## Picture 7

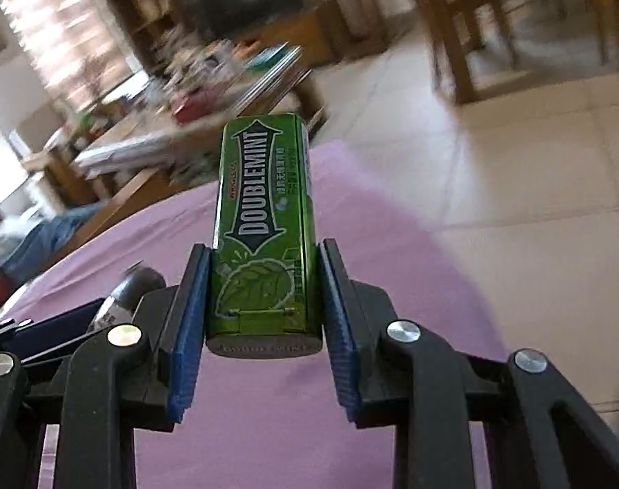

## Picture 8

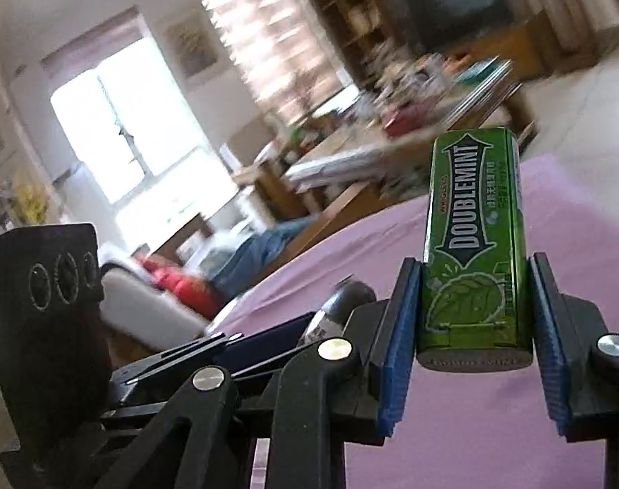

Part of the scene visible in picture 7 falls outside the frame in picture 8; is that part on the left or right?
right
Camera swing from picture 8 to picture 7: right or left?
right
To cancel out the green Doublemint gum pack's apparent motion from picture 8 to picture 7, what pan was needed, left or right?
left
